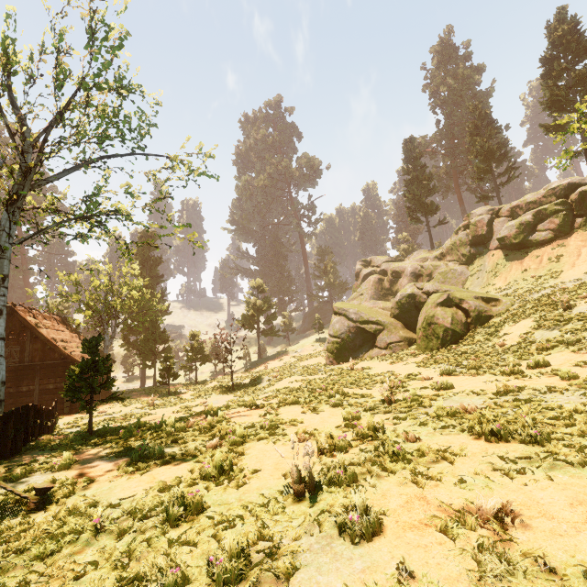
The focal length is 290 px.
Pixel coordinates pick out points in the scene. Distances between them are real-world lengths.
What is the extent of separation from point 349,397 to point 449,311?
35.6 feet

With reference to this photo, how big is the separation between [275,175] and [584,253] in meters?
64.2

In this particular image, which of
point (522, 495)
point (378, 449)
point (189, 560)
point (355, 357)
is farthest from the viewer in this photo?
point (355, 357)

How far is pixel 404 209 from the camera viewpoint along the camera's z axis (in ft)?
237

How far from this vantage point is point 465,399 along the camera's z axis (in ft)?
27.1

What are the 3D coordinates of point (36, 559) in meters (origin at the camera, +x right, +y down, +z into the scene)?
(-3.08, 3.18, 3.51)

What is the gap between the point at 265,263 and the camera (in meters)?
71.4

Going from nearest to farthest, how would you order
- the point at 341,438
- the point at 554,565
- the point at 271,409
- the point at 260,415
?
the point at 554,565
the point at 341,438
the point at 260,415
the point at 271,409

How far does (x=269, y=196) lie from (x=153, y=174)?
199 feet

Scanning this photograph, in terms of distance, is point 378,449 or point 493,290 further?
point 493,290

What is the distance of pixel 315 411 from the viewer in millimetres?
9570

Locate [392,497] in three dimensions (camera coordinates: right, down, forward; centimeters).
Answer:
(135, 279, 402)

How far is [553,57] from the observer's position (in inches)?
1057

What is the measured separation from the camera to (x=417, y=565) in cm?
279

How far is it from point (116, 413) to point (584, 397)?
22680mm

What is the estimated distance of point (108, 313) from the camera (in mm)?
30594

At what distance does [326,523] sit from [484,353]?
518 inches

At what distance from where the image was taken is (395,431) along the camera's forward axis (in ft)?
21.9

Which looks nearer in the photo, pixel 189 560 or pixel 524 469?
pixel 189 560

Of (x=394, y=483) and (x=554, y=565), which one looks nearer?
(x=554, y=565)

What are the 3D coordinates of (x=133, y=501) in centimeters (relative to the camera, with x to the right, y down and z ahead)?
(-256, 332, 469)

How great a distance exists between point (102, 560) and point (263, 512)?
1.92 m

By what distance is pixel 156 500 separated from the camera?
4.56 metres
